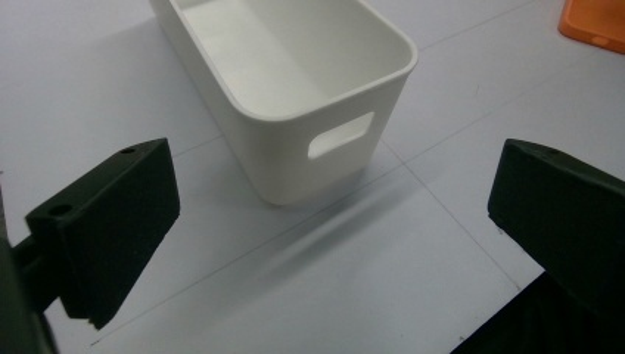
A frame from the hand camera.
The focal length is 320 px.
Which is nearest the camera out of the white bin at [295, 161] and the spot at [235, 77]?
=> white bin at [295, 161]
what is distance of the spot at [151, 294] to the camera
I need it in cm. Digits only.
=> 18.2
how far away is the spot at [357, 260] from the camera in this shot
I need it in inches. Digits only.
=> 7.8
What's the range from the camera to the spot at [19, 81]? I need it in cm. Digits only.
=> 26.5
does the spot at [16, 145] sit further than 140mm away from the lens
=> yes
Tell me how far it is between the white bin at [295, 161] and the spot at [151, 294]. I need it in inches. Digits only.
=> 4.5
